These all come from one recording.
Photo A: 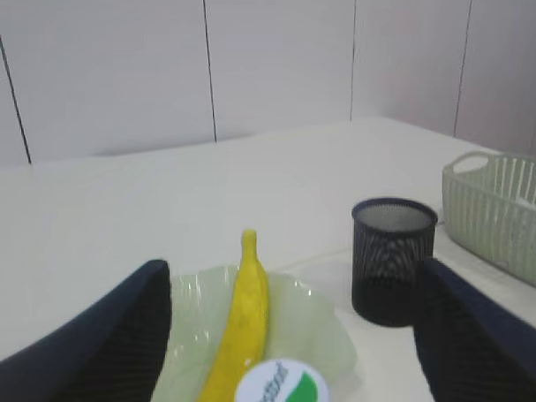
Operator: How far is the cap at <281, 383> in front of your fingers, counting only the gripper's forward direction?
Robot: 12 millimeters
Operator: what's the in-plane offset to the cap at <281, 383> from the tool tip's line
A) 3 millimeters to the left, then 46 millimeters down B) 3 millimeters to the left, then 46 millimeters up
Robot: A
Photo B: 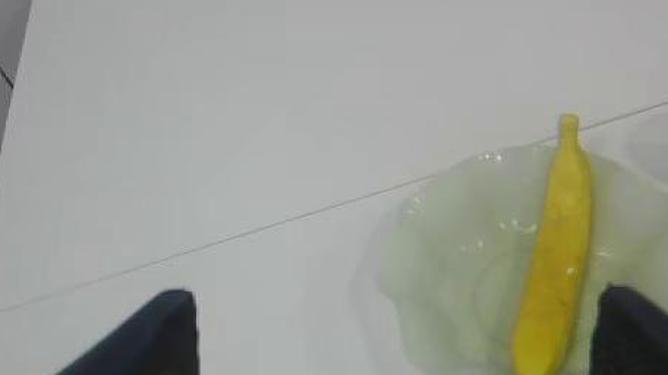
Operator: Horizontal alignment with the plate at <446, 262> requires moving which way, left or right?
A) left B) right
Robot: B
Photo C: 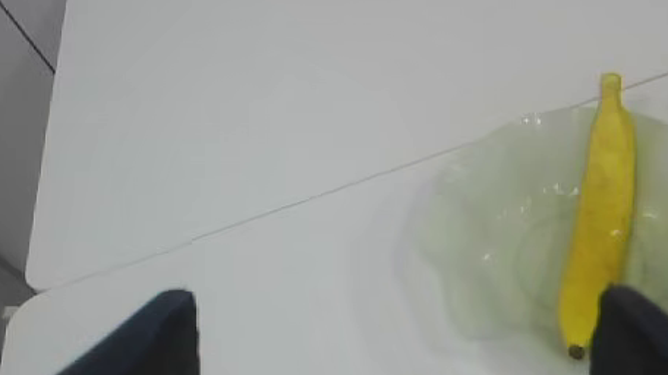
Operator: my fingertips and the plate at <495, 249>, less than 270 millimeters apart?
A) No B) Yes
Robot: A
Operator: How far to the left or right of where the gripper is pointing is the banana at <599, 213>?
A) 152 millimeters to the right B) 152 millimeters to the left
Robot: A
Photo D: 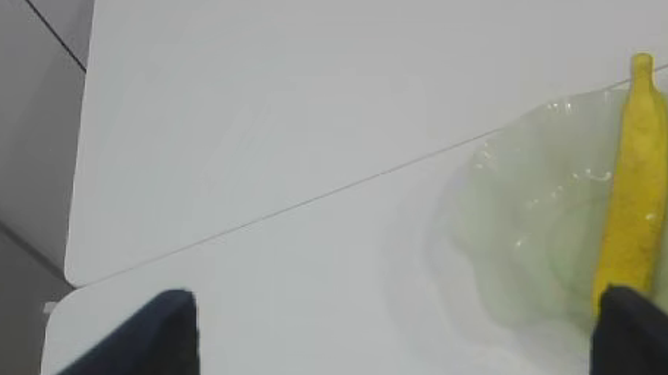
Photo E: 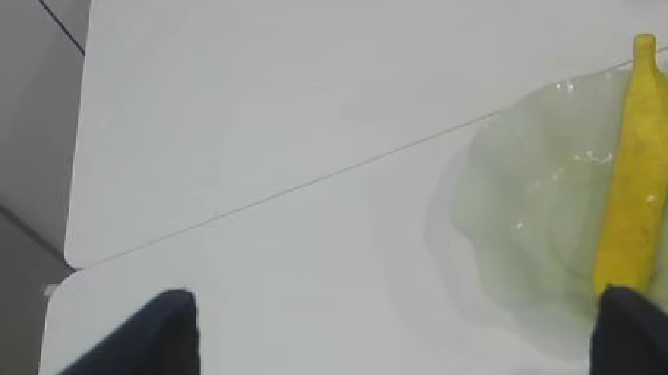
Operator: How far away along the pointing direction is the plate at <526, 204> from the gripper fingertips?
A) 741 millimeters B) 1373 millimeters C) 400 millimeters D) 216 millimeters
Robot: C
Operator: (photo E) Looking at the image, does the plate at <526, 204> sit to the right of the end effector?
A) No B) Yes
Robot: B
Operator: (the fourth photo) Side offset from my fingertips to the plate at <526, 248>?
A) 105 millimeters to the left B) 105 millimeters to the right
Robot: B
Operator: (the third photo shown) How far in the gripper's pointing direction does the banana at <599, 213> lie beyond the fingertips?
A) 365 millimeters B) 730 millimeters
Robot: A
